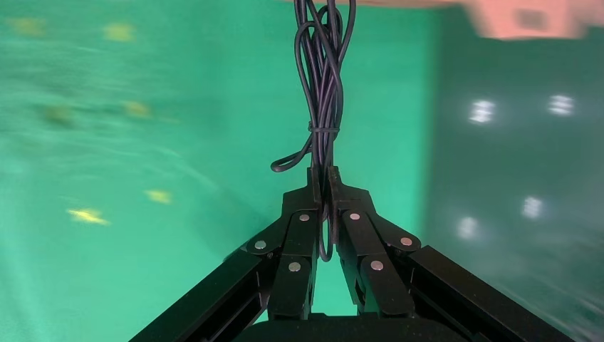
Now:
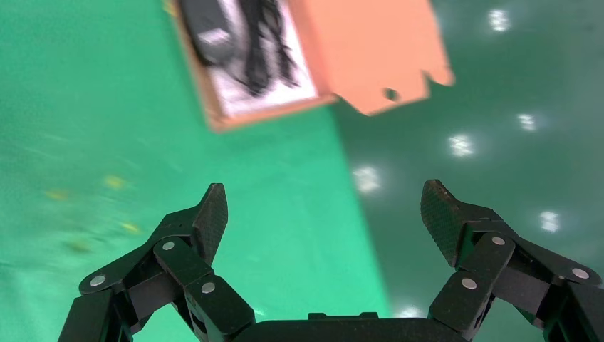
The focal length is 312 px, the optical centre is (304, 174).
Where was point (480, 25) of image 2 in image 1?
out of view
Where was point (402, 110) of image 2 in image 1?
[536, 43]
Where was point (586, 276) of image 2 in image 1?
on the gripper
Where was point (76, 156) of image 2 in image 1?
out of view
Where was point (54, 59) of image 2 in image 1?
out of view
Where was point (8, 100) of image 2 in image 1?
out of view
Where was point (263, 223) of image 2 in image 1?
hidden
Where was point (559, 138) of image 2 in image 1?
out of view
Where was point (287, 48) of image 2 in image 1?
out of view
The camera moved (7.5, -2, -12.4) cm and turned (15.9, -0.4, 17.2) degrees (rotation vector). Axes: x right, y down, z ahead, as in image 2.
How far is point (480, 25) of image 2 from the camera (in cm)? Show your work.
Match in image 1: out of view, so can't triangulate
Estimated depth ≈ 60.6 cm
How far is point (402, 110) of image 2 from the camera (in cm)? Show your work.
Match in image 1: (536, 43)
Lens distortion: small
Corrected for the turn = (536, 43) rotated by (-15.9, 0.4, -17.2) degrees = (484, 79)
Parallax in x = 484 - 402 = 82 px
Pixels from centre = 484 - 304 = 180 px
Depth = (focal length × move right - pixels from centre × move ahead) / parallax = (312 × 7.5 - 180 × (-12.4)) / 82 = (2340 - (-2232)) / 82 = 4572 / 82 = 55.8 cm
